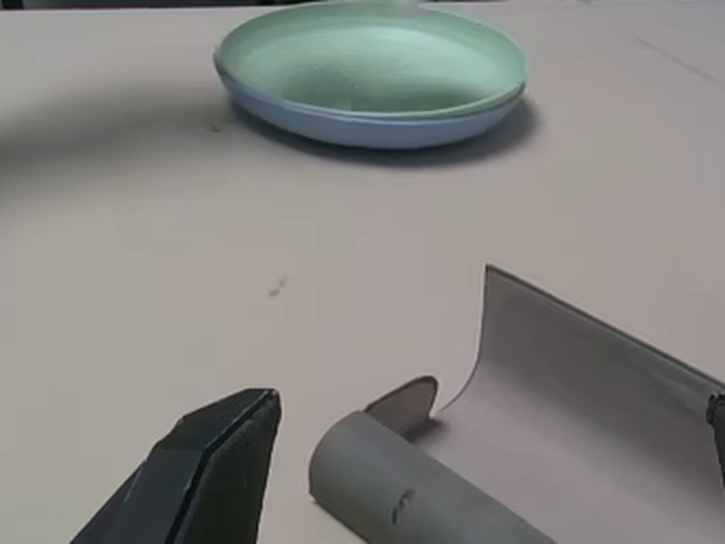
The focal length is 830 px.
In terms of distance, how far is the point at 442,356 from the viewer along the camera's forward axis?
322 millimetres

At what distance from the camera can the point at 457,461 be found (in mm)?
269

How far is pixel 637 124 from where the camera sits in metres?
0.56

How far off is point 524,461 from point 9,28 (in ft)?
1.65

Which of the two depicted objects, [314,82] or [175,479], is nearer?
[175,479]

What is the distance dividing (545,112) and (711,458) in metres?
0.35

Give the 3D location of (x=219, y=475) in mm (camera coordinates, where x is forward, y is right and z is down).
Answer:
(100, -17, 25)

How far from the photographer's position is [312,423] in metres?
0.28

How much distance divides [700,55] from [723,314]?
0.41 metres

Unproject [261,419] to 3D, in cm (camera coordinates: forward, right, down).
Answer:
(11.5, -1.4, 2.1)

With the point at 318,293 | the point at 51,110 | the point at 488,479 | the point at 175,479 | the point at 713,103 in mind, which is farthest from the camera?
the point at 713,103

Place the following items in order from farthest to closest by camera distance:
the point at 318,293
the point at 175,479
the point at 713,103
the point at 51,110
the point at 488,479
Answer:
the point at 713,103, the point at 51,110, the point at 318,293, the point at 488,479, the point at 175,479

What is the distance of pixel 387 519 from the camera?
0.23m

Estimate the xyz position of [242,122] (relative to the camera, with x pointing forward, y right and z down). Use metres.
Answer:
(0.499, -0.069, -0.085)

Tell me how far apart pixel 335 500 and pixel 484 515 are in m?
0.05

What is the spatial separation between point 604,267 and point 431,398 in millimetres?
150

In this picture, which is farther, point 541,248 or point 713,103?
point 713,103

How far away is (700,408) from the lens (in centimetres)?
24.6

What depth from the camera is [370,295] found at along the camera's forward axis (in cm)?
35.4

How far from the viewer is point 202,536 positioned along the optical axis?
0.09 m

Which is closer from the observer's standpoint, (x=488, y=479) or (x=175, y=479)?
(x=175, y=479)

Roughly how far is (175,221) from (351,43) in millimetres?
255

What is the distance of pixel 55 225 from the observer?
38.1 centimetres
